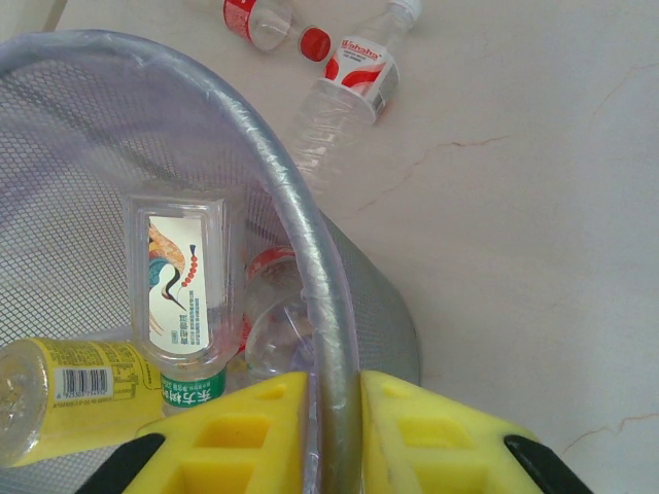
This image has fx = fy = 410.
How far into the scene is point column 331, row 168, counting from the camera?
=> 38.7cm.
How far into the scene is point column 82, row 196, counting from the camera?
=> 22.8cm.
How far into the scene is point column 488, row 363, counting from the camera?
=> 32.6cm.
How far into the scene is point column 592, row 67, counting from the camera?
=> 34.8cm.
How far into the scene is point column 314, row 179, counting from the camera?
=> 38.2cm.
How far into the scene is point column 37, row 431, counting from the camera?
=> 20.0cm.
